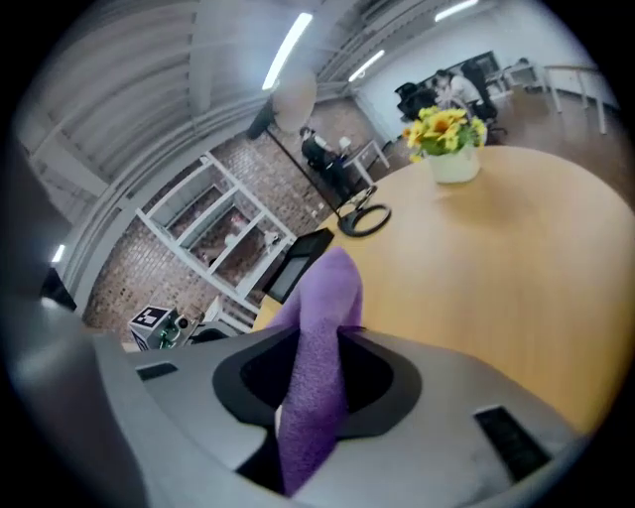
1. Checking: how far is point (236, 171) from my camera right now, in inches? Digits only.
82.3
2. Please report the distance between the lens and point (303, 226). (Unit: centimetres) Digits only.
265.4
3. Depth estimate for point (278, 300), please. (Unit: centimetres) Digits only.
45.3
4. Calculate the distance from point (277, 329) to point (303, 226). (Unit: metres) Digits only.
2.618
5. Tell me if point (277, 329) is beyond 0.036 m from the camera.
yes
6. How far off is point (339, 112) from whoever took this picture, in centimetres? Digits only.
344.4
